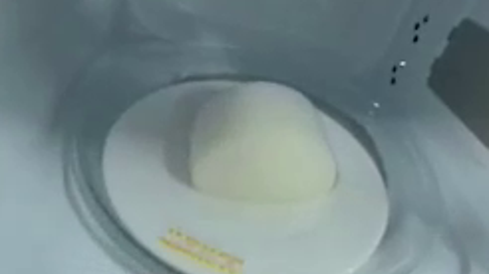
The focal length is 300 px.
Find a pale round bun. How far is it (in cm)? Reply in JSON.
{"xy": [257, 141], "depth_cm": 13.5}
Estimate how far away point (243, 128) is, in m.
0.14
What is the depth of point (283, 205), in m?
0.14
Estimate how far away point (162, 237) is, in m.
0.12
